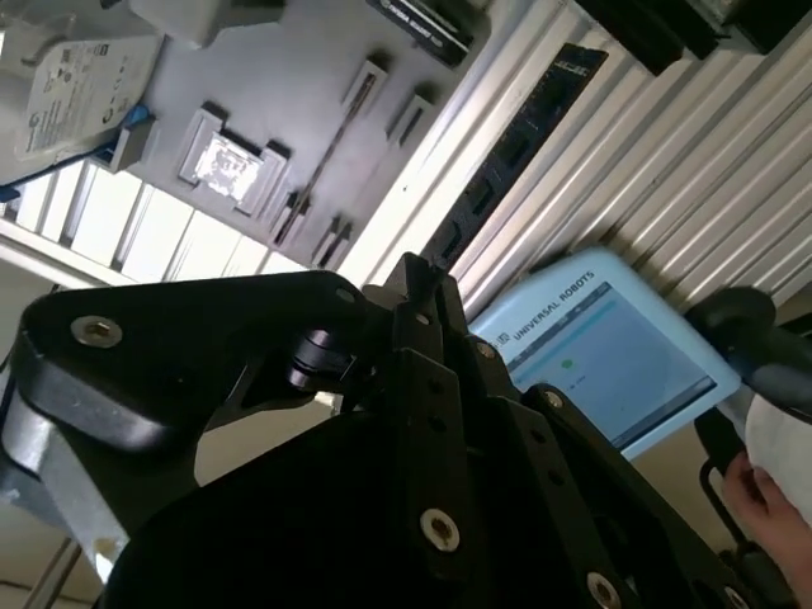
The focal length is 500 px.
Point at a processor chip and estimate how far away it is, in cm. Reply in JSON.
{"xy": [230, 164], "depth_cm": 34.3}
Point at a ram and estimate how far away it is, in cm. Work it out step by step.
Location: (527, 133)
Edge pixels: (432, 259), (588, 48)
Size in pixels = sqrt((588 - 432)^2 + (259 - 48)^2) = 262 px
Real size ≈ 7.2 cm
Distance = focal length * real size / size in pixels = 500 * 7.2 / 262 = 13.7 cm
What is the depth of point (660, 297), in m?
0.396
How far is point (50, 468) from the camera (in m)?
0.068
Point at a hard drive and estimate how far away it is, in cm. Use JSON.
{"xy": [76, 70], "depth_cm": 23.9}
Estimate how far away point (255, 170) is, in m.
0.347
